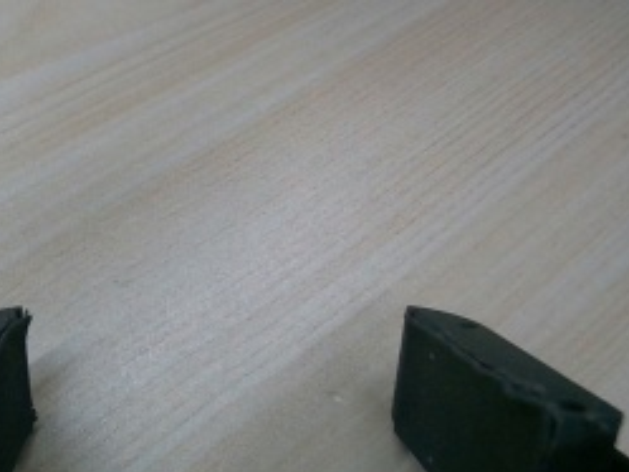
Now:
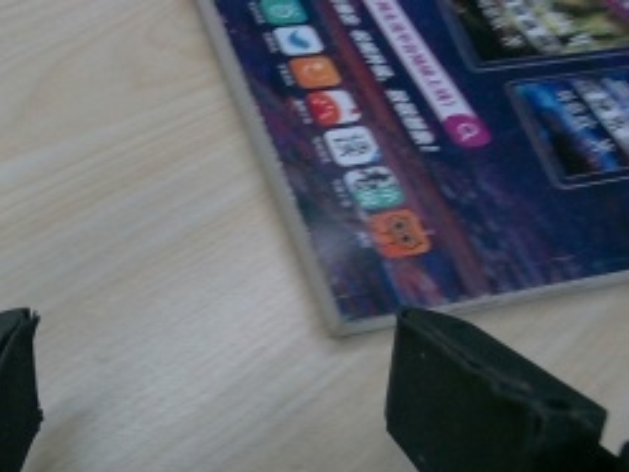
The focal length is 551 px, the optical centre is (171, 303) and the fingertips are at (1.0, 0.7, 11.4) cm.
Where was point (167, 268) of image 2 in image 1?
[190, 186]
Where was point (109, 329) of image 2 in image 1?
[129, 251]
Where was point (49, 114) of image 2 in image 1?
[58, 25]
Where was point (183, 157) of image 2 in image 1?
[204, 69]
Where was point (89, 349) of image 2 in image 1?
[108, 272]
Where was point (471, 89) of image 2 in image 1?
out of view
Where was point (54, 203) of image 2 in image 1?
[66, 119]
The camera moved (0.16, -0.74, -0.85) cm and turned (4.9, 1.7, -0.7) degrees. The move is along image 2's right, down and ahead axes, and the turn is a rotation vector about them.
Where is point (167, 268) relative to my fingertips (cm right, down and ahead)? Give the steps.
In image 1: (190, 186)
Lens distortion: small
Without the rotation = (190, 186) rotated by (-4.9, -1.7, 0.7) degrees = (175, 235)
Parallax in y = 235 - 268 = -33 px
Pixels from centre = 235 - 303 = -68 px
Depth = (focal length · move down - pixels from centre · move ahead) / parallax = (551 · (-0.74) - (-68) · (-0.85)) / (-33) = (-407.74 - 57.8) / (-33) = -465.54 / (-33) = 14.1 cm
Right of the camera = (x - centre x) · depth / focal length = (167 - 171) · 14.1 / 551 = -0.1 cm
Down from the camera = (y - centre y) · depth / focal length = (268 - 303) · 14.1 / 551 = -0.9 cm
Offset = (right, down, depth) - fingertips = (-0.1, -0.9, 14.1) - (1.0, 0.7, 11.4) = (-1.1, -1.6, 2.7) cm
If I closed now, would that point be between the fingertips? no
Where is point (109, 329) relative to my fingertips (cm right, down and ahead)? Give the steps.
In image 1: (129, 251)
Lens distortion: small
Without the rotation = (129, 251) rotated by (-4.9, -1.7, 0.7) degrees = (113, 298)
Parallax in y = 298 - 329 = -31 px
Pixels from centre = 298 - 303 = -5 px
Depth = (focal length · move down - pixels from centre · move ahead) / parallax = (551 · (-0.74) - (-5) · (-0.85)) / (-31) = (-407.74 - 4.25) / (-31) = -411.99 / (-31) = 13.3 cm
Right of the camera = (x - centre x) · depth / focal length = (109 - 171) · 13.3 / 551 = -1.5 cm
Down from the camera = (y - centre y) · depth / focal length = (329 - 303) · 13.3 / 551 = 0.6 cm
Offset = (right, down, depth) - fingertips = (-1.5, 0.6, 13.3) - (1.0, 0.7, 11.4) = (-2.5, -0.1, 1.9) cm
If I closed now, would that point be between the fingertips? no
